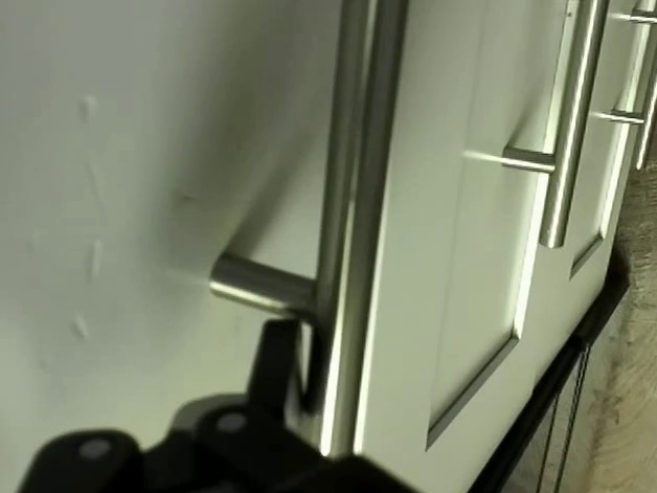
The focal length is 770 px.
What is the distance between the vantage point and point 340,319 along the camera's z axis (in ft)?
0.472

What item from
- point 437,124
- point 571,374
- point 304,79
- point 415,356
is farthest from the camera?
point 571,374

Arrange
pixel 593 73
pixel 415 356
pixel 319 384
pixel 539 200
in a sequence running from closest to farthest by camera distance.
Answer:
1. pixel 319 384
2. pixel 415 356
3. pixel 593 73
4. pixel 539 200

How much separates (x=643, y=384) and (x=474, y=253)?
65.1 cm

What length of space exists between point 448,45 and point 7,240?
0.592 feet

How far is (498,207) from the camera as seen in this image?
37.0cm

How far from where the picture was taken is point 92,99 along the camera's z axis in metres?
0.125

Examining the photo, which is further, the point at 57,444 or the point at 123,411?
the point at 123,411

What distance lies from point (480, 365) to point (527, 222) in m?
0.089

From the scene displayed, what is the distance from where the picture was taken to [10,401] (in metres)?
0.124

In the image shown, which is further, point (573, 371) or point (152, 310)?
point (573, 371)

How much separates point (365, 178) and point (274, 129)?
42mm

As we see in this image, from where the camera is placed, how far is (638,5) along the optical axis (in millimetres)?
622

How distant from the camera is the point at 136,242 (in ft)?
0.462

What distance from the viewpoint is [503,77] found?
333mm

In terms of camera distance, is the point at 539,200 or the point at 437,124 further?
the point at 539,200

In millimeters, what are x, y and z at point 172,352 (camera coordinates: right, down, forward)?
(-31, 22, 157)

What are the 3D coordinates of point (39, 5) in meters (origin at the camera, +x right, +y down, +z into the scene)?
(-0.041, -0.034, 0.113)

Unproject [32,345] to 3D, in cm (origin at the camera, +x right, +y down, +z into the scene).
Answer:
(-4.7, 1.6, 12.5)

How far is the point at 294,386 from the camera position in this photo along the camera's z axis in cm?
13.3

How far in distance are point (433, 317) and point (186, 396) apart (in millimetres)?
160

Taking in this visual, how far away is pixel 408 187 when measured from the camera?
0.829ft
